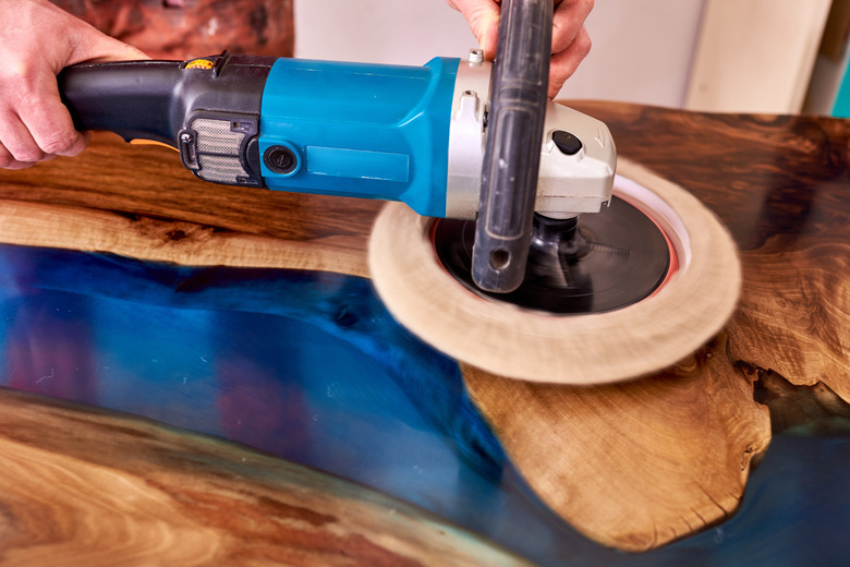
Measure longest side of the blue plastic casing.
About 12.9 cm, I think.
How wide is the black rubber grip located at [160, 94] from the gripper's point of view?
Best guess: 5.8 cm.
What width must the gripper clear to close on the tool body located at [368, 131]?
Roughly 9.0 cm.
